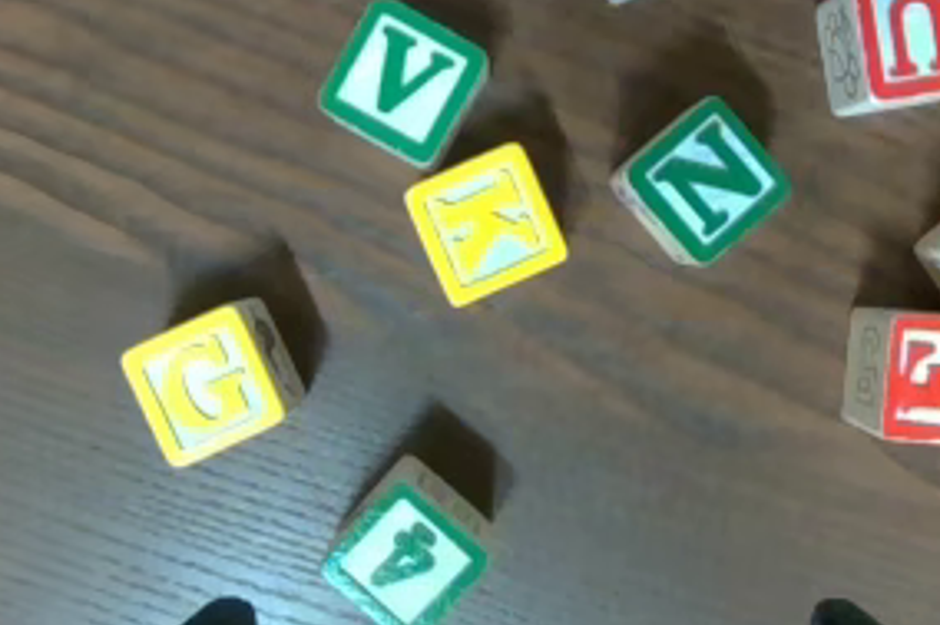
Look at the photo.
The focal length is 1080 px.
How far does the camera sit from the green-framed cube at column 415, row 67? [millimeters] 248 millimeters.
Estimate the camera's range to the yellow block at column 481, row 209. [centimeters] 25 centimeters.
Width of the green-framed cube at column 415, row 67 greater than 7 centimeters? No.
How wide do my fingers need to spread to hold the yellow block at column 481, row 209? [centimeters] 3 centimeters.
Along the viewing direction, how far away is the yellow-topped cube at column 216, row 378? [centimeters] 25 centimeters.
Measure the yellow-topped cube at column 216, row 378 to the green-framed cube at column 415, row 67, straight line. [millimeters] 85 millimeters.
